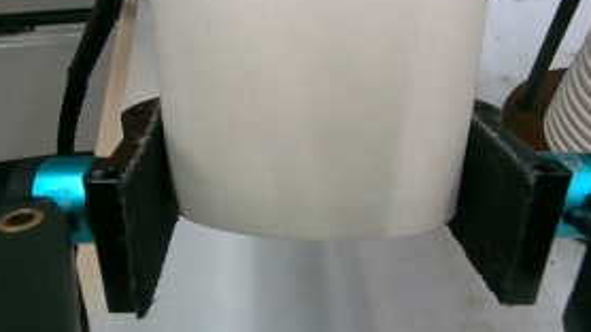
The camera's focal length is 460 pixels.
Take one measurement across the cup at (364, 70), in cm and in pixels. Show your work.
Actual size: about 5.6 cm
Opposite edges: (160, 70), (477, 70)
Apparent size = 477 - 160 = 317 px
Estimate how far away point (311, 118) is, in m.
0.07
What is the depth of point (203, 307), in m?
0.18
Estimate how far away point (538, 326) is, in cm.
16.4
